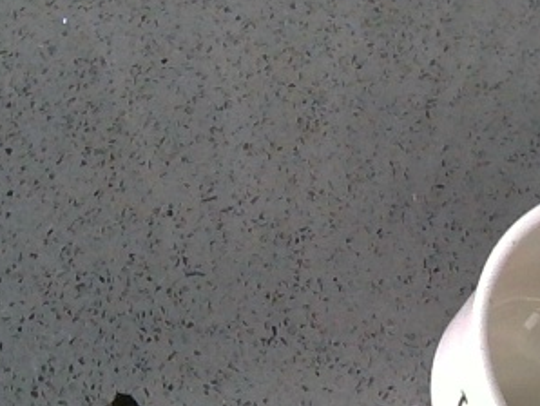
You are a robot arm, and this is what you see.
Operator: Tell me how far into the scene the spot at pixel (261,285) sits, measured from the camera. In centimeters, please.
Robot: Maybe 27 centimetres.
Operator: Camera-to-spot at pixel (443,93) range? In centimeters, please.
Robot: The camera is 31 centimetres from the spot at pixel (443,93).
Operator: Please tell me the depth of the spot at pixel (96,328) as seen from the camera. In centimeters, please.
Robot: Roughly 27 centimetres.
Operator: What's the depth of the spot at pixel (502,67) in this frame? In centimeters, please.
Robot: It's about 32 centimetres away.
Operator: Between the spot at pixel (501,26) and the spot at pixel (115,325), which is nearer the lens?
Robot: The spot at pixel (115,325) sits closer.
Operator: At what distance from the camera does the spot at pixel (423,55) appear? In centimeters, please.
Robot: Roughly 32 centimetres from the viewpoint.
